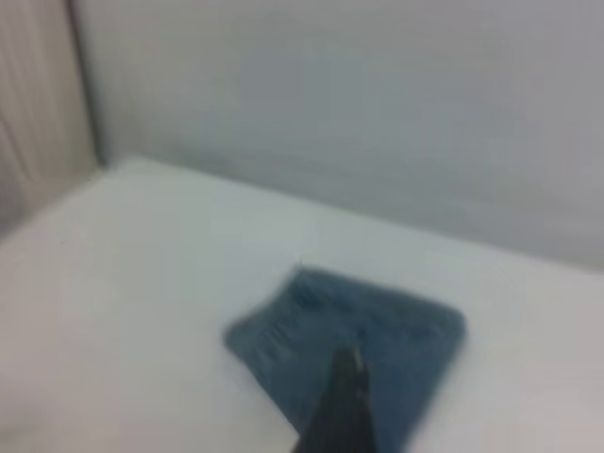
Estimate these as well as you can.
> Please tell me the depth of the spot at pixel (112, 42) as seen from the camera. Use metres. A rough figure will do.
About 1.12 metres from the camera.
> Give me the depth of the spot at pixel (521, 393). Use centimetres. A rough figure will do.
68 centimetres.
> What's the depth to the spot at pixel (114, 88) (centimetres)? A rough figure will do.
The camera is 121 centimetres from the spot at pixel (114, 88).
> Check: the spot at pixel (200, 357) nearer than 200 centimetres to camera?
yes
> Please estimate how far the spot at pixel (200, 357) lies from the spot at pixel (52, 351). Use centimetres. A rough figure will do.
It's about 21 centimetres.
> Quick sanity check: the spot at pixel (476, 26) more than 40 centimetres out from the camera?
yes
